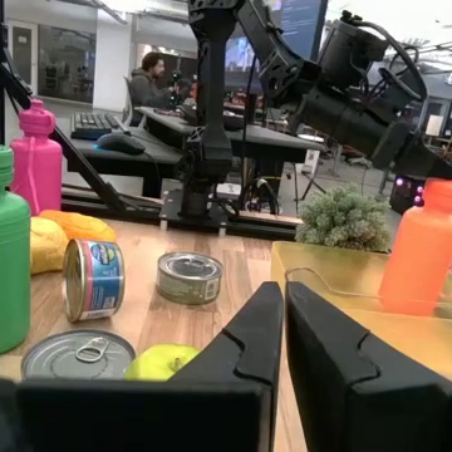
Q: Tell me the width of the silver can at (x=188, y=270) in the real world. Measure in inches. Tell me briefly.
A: The silver can at (x=188, y=270): about 3.1in.
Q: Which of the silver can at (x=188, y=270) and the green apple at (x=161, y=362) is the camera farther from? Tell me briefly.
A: The silver can sits farther back.
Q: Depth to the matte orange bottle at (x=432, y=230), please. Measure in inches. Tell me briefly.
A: 19.3in from the camera.
